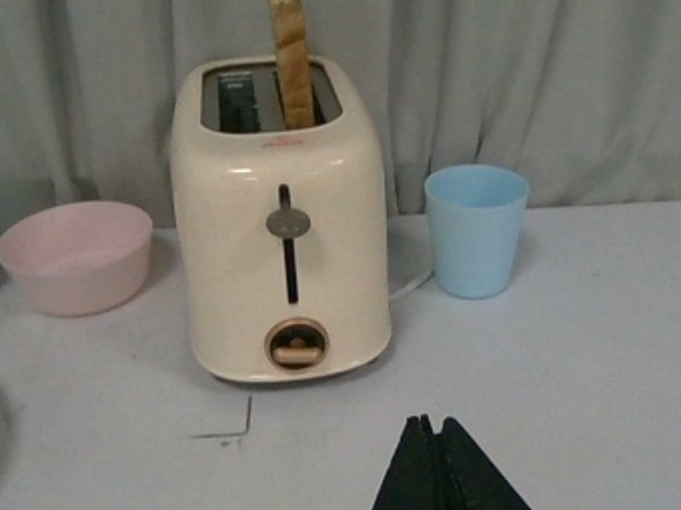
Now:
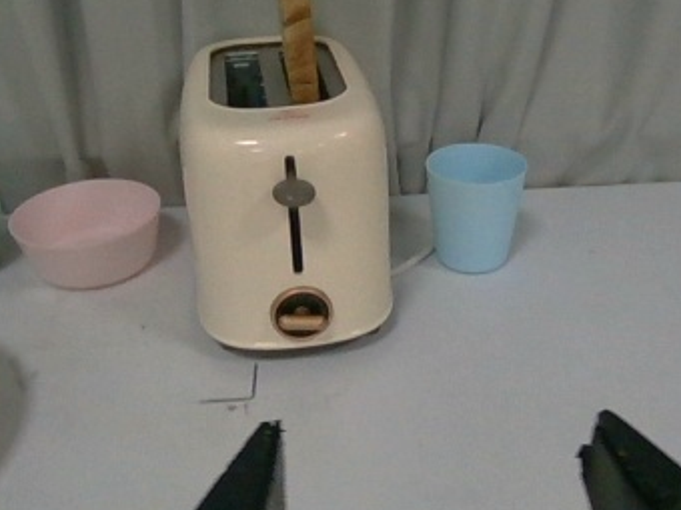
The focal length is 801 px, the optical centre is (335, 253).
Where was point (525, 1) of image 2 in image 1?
[526, 18]
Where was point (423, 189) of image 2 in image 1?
[422, 210]
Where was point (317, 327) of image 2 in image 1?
[313, 359]
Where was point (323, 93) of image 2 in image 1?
[318, 116]
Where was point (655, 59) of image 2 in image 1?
[659, 76]
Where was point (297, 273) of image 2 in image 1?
[292, 304]
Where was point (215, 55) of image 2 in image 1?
[207, 75]
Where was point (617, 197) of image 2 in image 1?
[620, 216]
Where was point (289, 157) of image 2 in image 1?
[283, 185]
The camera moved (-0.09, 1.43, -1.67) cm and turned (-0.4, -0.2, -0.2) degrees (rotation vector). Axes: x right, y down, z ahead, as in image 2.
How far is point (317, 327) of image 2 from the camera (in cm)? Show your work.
Same point in image 1: (313, 359)
Lens distortion: small
Without the rotation = (313, 359) rotated by (0.4, 0.2, 0.2) degrees = (315, 353)
Disparity in y = 353 − 327 = 26 px
Pixels from centre = 353 − 253 = 100 px
Depth = (focal length × move down − pixels from centre × move ahead) ÷ disparity = (801 × 1.43 − 100 × (-1.67)) ÷ 26 = (1145.43 − (-167)) ÷ 26 = 1312.43 ÷ 26 = 50.5 cm
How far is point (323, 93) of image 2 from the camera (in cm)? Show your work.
Same point in image 1: (318, 116)
Lens distortion: small
Without the rotation = (318, 116) rotated by (0.4, 0.2, 0.2) degrees = (321, 110)
Disparity in y = 110 − 93 = 17 px
Pixels from centre = 110 − 253 = -143 px
Depth = (focal length × move down − pixels from centre × move ahead) ÷ disparity = (801 × 1.43 − (-143) × (-1.67)) ÷ 17 = (1145.43 − 238.81) ÷ 17 = 906.62 ÷ 17 = 53.3 cm
